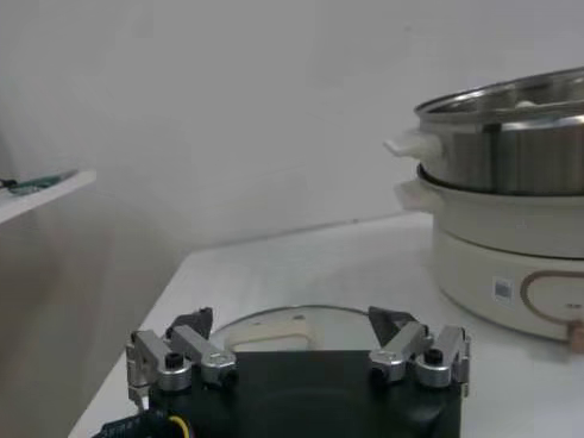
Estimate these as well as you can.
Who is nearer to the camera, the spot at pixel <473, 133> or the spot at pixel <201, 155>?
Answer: The spot at pixel <473, 133>
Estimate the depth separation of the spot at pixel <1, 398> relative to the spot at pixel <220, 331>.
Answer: Roughly 463 millimeters
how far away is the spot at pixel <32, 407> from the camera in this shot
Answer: Roughly 956 millimeters
